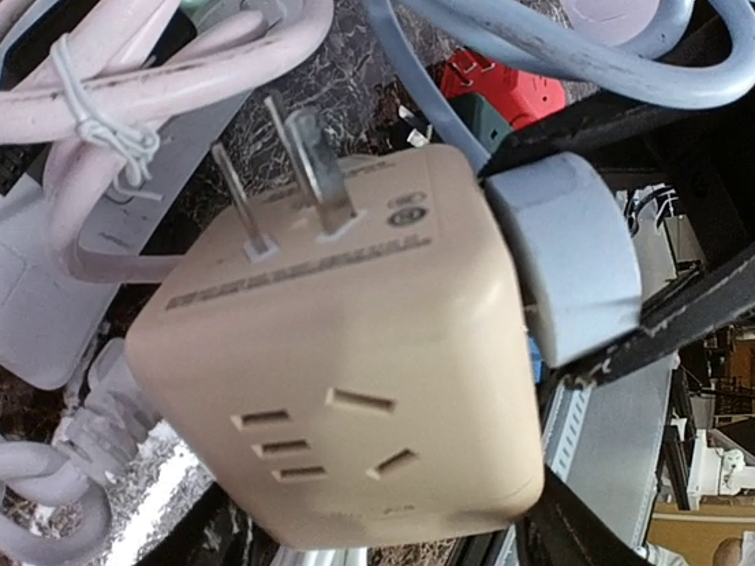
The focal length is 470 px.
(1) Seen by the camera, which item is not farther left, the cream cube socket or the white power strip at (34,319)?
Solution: the cream cube socket
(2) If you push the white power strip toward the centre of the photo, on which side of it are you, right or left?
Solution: left
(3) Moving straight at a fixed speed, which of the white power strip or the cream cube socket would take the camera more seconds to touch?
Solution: the white power strip
